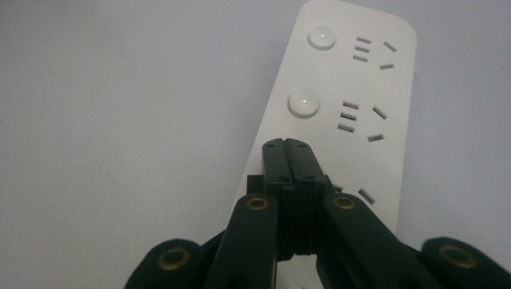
Prompt: Width of the round white button near <304, 99> please. [millimetres] Just the number.
Response: 14

